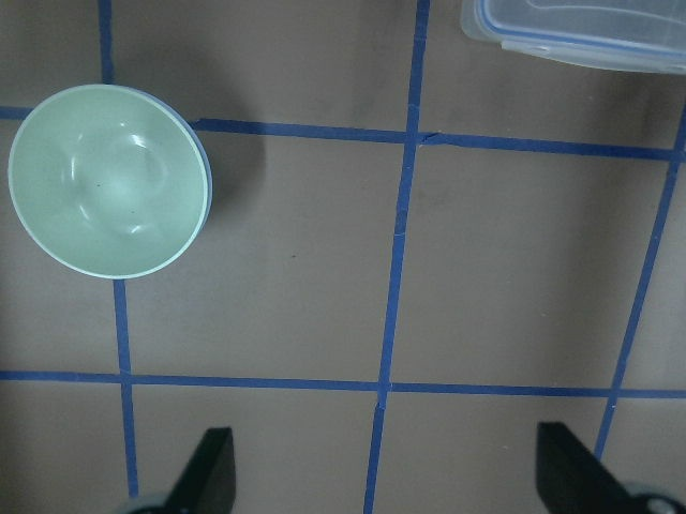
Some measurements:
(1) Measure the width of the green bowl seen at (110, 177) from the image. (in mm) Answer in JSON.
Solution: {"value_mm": 137}
